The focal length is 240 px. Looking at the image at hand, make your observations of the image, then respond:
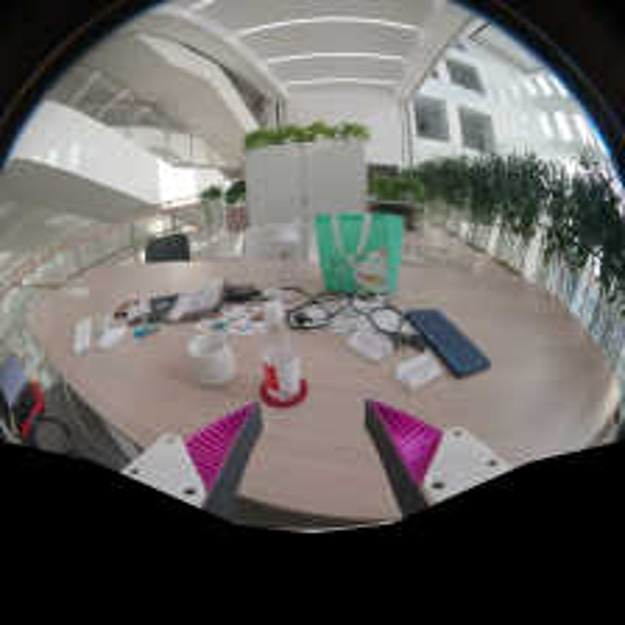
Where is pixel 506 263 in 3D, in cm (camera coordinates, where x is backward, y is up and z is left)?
(-223.0, 58.1, -235.5)

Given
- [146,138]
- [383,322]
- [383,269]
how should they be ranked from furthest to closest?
[146,138]
[383,269]
[383,322]

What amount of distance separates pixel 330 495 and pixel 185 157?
18.013 ft

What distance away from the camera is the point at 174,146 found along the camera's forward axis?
3.263m

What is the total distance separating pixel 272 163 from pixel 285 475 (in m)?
3.215

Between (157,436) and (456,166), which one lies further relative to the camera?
(456,166)

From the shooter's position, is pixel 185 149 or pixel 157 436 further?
pixel 185 149

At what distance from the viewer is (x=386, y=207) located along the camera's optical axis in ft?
9.816

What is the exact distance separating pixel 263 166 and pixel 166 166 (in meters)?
2.313

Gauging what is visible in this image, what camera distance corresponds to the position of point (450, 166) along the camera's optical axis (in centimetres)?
313.1

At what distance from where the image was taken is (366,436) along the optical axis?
33.3 cm

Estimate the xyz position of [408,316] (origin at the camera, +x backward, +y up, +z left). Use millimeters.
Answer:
(-630, -15, -258)

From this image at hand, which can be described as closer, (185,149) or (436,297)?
(436,297)

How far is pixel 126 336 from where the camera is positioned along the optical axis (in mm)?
578

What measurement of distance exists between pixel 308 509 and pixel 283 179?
3.187 metres

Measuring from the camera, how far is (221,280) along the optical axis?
32.12 inches

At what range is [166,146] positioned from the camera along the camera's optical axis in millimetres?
3049

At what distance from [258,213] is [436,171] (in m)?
3.440

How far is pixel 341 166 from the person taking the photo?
2.595 meters

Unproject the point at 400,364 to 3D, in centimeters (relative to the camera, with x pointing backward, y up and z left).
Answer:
(-48.0, -11.1, -18.0)

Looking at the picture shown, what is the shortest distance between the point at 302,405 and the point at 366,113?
23.806 ft

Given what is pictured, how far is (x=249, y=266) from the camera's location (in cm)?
111.0

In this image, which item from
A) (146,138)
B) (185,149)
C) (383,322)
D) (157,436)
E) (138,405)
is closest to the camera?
(157,436)
